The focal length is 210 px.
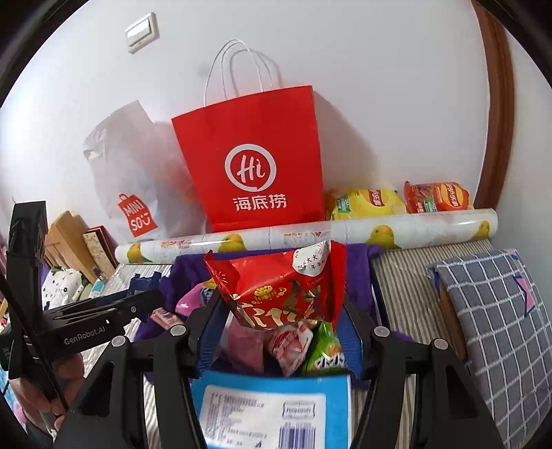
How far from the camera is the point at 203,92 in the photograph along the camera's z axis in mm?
333

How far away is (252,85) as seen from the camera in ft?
1.07

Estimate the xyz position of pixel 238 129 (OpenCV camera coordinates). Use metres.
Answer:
(-0.063, -0.157, 0.284)

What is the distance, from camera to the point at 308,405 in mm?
138

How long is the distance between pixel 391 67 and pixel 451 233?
33.3cm

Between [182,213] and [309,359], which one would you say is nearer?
[309,359]

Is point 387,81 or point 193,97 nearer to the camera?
point 387,81

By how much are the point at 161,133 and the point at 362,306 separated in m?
0.47

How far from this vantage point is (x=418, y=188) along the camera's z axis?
0.38 m

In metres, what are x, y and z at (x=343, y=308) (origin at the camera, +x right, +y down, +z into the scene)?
(0.028, 0.032, 0.087)

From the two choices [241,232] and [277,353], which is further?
[241,232]

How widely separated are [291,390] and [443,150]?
536 mm

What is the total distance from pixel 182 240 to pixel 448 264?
0.46 meters

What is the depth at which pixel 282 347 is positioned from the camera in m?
0.22

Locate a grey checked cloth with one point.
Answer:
[493,311]

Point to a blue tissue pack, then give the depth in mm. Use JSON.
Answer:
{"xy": [269, 411], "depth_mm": 138}

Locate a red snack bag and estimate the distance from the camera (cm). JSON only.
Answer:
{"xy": [286, 287], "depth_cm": 9.1}

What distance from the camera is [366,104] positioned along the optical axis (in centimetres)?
33.2

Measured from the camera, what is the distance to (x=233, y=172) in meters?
0.33

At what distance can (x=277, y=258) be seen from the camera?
9.7 centimetres
